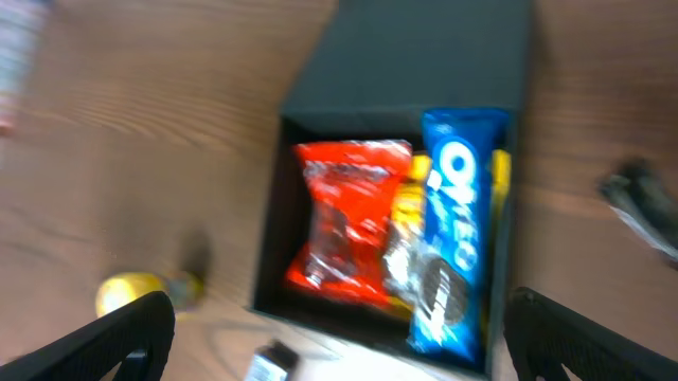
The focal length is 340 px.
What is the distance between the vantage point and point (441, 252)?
23.4 cm

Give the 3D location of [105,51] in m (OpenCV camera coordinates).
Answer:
(-0.411, -0.245, 0.608)

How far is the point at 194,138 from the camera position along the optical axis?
1.553 ft

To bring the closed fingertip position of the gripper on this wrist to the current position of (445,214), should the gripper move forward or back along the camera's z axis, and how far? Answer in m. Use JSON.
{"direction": "forward", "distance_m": 0.140}

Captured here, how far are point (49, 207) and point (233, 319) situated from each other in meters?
0.452

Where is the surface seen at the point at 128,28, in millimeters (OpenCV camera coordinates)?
(-359, -279, 590)

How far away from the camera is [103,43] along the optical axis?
616 mm

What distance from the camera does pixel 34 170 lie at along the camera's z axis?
0.641 meters

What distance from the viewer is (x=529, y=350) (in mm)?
82

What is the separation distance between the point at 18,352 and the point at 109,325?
2.389 feet

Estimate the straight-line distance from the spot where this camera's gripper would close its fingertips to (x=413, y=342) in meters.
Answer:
0.173

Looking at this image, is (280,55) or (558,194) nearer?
(558,194)

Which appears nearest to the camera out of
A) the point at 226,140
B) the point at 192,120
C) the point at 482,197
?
the point at 482,197

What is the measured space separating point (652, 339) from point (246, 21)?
535 millimetres

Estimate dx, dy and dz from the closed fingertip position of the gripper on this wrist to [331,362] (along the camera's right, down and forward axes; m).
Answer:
(-0.005, 0.138, 0.244)

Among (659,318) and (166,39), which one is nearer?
(659,318)

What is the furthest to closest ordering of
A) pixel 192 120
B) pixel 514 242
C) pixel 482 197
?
1. pixel 192 120
2. pixel 514 242
3. pixel 482 197

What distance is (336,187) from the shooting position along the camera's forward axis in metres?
0.301

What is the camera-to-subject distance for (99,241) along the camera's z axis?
525 millimetres

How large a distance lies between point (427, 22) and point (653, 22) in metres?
0.176

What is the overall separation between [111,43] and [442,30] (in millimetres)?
588

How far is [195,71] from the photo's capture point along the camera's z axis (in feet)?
1.625

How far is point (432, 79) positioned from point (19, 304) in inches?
29.74

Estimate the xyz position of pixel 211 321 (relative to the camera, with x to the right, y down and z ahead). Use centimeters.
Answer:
(-14.9, 15.9, 40.9)

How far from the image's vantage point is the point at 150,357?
86mm

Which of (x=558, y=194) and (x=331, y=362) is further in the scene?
(x=331, y=362)

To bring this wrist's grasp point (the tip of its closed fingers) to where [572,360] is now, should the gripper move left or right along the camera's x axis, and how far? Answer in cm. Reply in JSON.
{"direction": "right", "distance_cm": 4.7}
